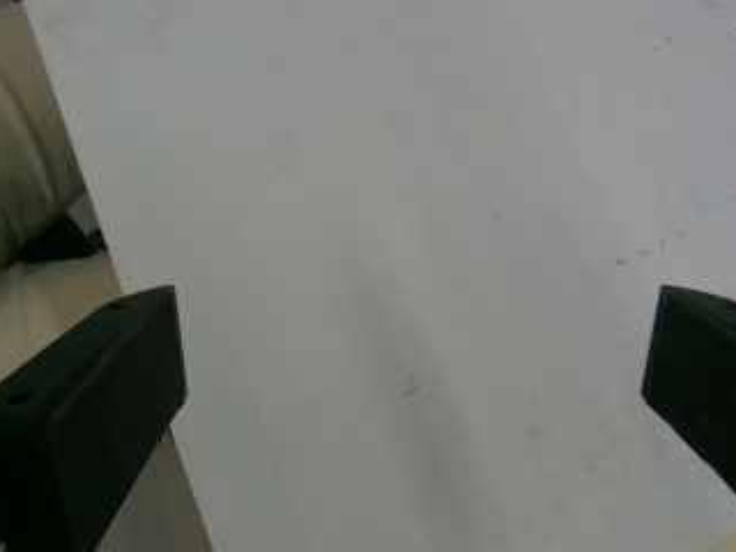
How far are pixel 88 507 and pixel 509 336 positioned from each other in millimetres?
174

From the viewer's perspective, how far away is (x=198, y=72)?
240 mm

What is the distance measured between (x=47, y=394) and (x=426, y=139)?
0.649 feet

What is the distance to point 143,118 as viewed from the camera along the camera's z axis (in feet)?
0.775

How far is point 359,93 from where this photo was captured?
0.236 m

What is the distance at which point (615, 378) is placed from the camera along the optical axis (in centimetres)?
20.6

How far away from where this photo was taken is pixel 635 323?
21.1cm

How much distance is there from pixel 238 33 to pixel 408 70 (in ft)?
0.281

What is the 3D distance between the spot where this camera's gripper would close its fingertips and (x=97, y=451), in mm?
66

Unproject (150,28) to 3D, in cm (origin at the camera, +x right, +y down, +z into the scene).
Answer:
(-10.8, -12.3, 24.6)

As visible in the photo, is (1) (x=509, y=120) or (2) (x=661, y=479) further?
(1) (x=509, y=120)

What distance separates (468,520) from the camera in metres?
0.195

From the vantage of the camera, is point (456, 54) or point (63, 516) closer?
point (63, 516)

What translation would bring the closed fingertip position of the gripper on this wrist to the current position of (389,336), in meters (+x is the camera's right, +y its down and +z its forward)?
(0.001, 0.019, 0.099)

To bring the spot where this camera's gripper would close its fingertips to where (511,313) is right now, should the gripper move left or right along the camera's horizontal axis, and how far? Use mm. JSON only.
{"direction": "right", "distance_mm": 52}

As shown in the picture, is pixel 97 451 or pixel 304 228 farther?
pixel 304 228

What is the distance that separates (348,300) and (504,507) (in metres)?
0.104

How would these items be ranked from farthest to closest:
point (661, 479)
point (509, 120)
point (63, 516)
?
point (509, 120) → point (661, 479) → point (63, 516)

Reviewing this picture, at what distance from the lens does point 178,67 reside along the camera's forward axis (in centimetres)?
24.1

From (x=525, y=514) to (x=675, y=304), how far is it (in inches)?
5.47

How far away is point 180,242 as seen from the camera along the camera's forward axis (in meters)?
0.223

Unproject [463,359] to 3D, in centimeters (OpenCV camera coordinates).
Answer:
(4.0, 3.5, 20.9)

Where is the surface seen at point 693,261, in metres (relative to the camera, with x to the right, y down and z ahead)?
(0.142, -0.007, 0.216)

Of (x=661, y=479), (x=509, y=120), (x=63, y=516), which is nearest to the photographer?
(x=63, y=516)

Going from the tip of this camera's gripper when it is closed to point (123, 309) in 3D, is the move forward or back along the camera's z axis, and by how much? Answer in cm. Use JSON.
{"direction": "back", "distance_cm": 2.7}

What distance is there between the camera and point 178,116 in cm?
23.6
